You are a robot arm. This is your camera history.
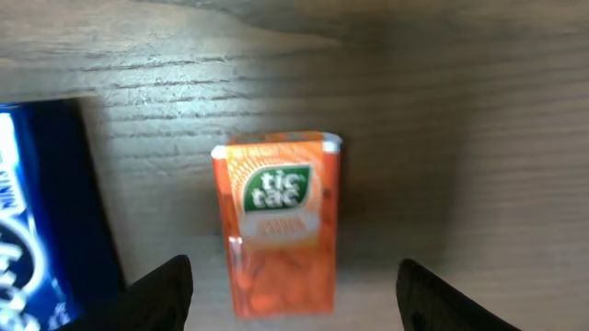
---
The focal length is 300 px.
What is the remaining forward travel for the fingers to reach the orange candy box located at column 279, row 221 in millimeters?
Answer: 6 millimeters
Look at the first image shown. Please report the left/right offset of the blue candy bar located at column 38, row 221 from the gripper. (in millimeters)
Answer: 75 millimeters left
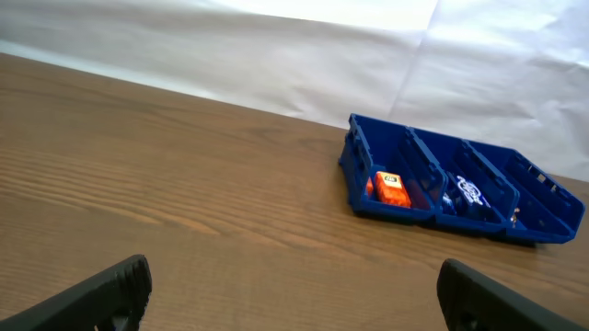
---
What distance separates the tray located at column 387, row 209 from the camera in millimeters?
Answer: 374 millimeters
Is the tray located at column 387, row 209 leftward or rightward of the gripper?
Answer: Right
